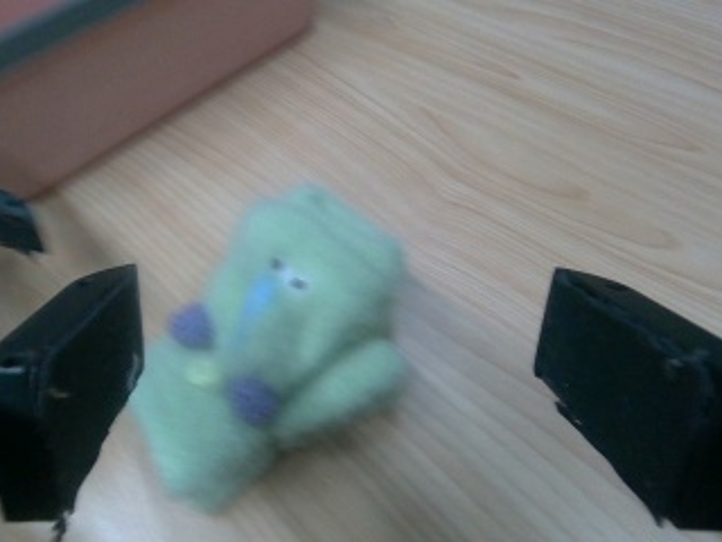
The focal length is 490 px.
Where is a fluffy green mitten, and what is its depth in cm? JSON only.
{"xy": [276, 362], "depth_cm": 16.3}
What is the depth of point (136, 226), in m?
0.257
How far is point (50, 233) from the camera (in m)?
0.261
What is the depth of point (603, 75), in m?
0.281
